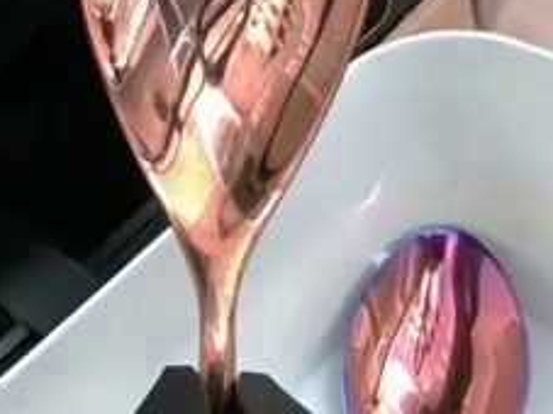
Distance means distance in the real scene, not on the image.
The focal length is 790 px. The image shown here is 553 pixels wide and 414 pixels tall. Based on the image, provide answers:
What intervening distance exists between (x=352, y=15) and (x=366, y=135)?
72mm

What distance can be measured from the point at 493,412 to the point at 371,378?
0.085 feet

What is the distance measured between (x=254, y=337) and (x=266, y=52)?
0.098 meters

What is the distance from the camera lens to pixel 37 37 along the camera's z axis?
1.848ft

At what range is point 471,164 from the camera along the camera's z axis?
0.185m

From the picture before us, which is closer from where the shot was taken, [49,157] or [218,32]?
[218,32]

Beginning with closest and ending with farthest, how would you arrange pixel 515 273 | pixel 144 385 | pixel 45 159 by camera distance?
pixel 144 385 < pixel 515 273 < pixel 45 159

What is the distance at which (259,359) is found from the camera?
196 millimetres

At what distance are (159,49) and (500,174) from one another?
10.0 centimetres

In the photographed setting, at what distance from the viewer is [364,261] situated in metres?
0.200

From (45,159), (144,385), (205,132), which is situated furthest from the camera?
(45,159)

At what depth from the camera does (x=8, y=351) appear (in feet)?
0.762

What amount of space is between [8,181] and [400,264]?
0.435m

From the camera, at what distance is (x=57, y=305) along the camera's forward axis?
23.9 centimetres

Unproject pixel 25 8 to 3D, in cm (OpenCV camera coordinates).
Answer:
(-18.3, -14.4, 56.5)

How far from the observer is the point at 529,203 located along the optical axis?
183mm

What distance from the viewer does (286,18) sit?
109 millimetres

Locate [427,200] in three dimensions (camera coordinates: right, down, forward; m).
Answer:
(0.034, -0.001, 0.194)

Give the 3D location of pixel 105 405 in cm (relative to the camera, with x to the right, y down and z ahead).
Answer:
(-3.4, 4.0, 15.3)

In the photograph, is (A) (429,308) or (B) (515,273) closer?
(A) (429,308)

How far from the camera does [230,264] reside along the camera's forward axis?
103 millimetres

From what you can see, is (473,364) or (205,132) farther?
(473,364)

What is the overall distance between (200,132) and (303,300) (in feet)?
0.321
